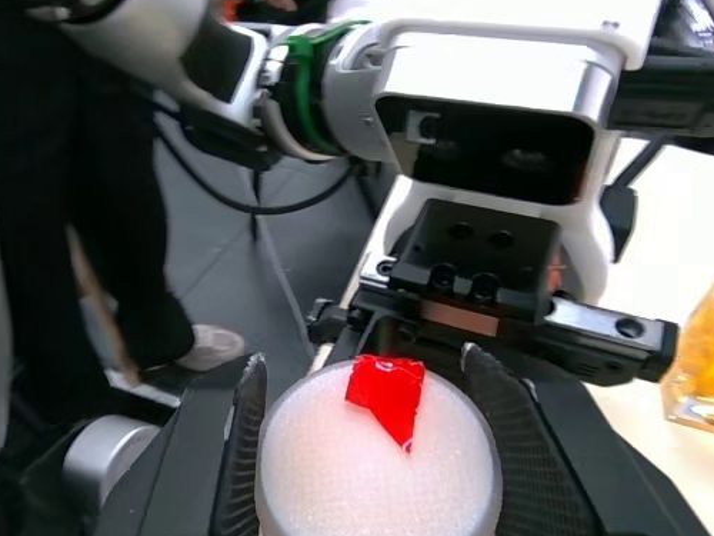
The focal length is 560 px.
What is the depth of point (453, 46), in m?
0.10
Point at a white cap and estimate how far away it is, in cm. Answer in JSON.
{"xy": [377, 490], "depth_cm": 7.9}
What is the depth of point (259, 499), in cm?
8.1
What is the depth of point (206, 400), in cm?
8.1
